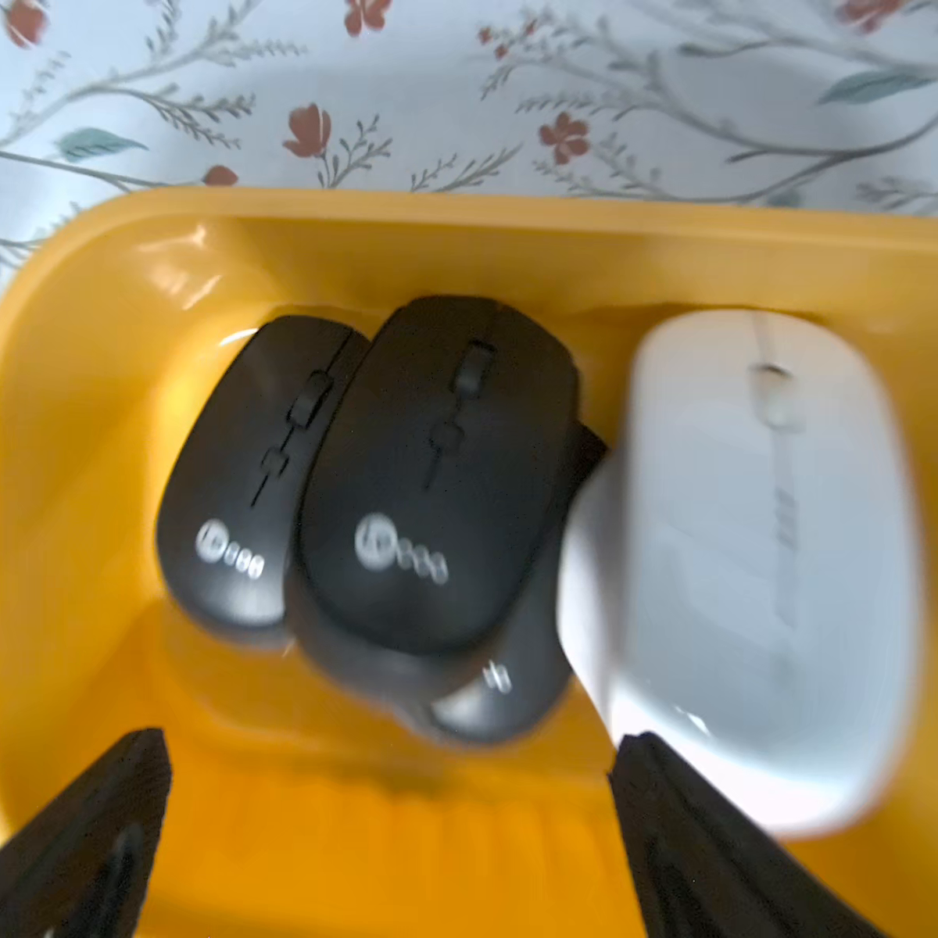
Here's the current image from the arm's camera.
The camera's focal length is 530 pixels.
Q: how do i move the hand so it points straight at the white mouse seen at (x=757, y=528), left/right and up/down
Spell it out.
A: Right seventy-six millimetres, up twenty-six millimetres.
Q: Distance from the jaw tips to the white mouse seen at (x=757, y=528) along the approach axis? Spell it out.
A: Thirty-one millimetres.
